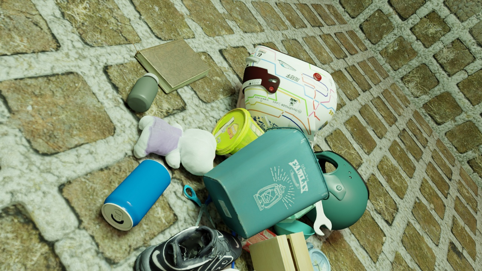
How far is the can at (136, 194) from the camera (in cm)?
71.1
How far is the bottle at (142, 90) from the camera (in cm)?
88.7
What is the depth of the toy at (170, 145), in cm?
85.6
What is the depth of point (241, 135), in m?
0.917
